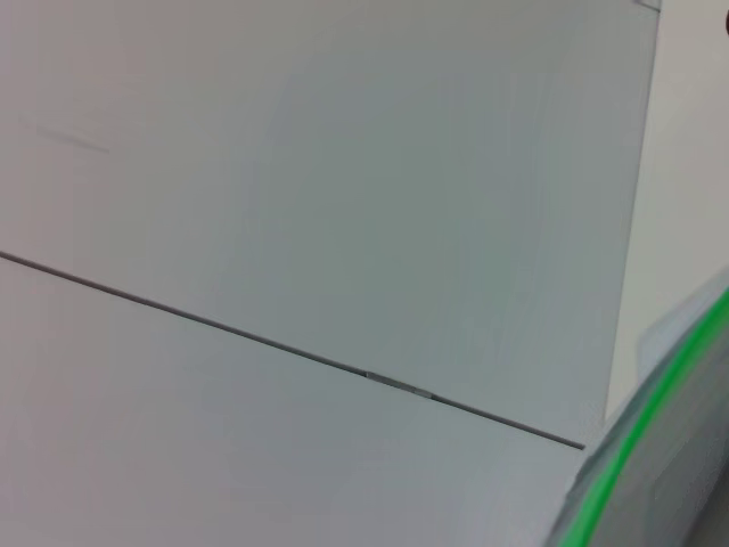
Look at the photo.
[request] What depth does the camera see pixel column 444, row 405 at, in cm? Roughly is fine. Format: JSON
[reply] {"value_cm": 44}
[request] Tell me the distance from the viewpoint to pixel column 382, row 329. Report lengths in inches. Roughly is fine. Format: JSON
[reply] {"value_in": 18}
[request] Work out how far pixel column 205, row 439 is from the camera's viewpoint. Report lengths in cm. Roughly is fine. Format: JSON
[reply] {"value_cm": 41}
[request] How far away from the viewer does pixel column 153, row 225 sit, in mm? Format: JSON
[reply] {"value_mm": 449}
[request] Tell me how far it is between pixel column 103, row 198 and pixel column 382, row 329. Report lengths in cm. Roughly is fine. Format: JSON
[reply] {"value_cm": 20}
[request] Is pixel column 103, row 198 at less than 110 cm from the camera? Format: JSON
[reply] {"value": true}
